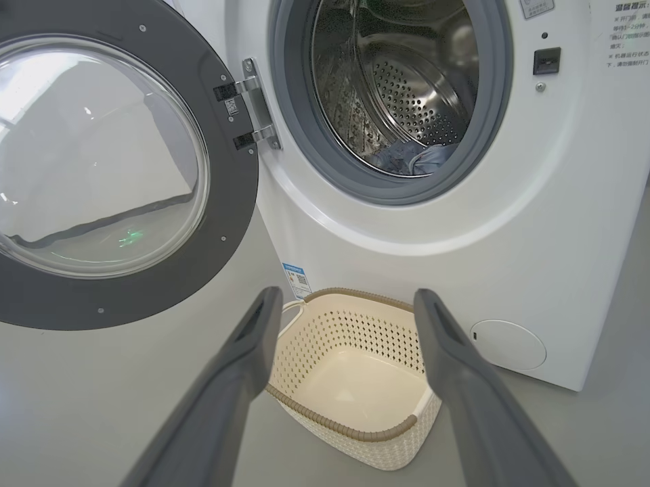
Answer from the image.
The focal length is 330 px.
* **point (78,184) distance from lens:** 40.2 centimeters
* **point (396,465) z-depth:** 40.9 centimeters
* **point (166,140) observed depth:** 44.2 centimeters
* **camera-to-point (518,243) distance:** 37.4 centimeters
* **point (154,321)/point (588,422) closer to camera:** point (588,422)
* **depth reading for point (388,299):** 53.5 centimeters
